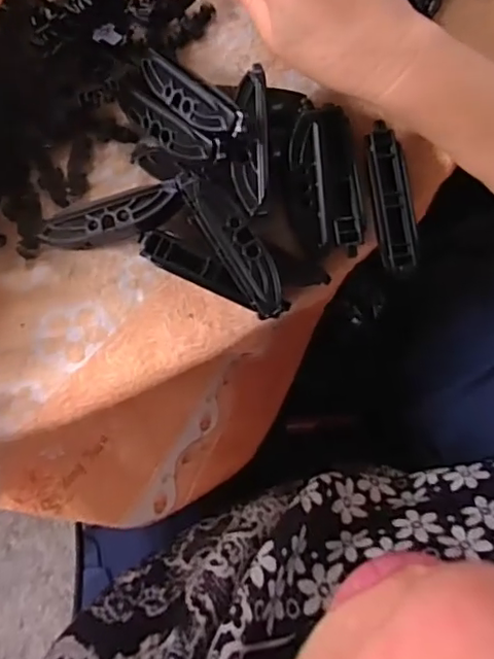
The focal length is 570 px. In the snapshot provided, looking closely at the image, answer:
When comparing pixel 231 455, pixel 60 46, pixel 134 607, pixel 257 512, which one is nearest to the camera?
pixel 60 46

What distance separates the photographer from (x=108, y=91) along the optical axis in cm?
29.1

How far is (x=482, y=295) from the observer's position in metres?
0.40

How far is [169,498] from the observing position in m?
0.38

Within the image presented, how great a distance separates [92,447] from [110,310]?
0.09m

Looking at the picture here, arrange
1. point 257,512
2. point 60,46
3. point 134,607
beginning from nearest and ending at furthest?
point 60,46
point 134,607
point 257,512

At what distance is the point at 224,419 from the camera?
384 mm

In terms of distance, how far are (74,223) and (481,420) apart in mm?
308

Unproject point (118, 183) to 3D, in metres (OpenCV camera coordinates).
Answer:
(-0.071, -0.081, 0.304)

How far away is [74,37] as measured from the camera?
0.927 ft

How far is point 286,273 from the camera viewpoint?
310 mm

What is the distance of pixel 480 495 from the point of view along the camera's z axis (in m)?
0.35

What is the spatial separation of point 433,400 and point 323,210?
221mm

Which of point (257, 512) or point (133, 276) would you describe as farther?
point (257, 512)

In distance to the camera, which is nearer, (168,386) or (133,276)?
(133,276)

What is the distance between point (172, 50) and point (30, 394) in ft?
0.65

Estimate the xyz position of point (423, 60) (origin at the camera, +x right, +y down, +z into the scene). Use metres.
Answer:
(0.087, -0.131, 0.257)

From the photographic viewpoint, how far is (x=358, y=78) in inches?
10.29

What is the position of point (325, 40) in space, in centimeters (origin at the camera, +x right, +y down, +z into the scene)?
(3.9, -14.1, 25.4)

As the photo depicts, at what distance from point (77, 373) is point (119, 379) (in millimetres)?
22

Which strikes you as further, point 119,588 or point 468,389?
point 468,389

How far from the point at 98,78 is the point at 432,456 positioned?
358 millimetres

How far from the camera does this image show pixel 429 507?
0.35 metres
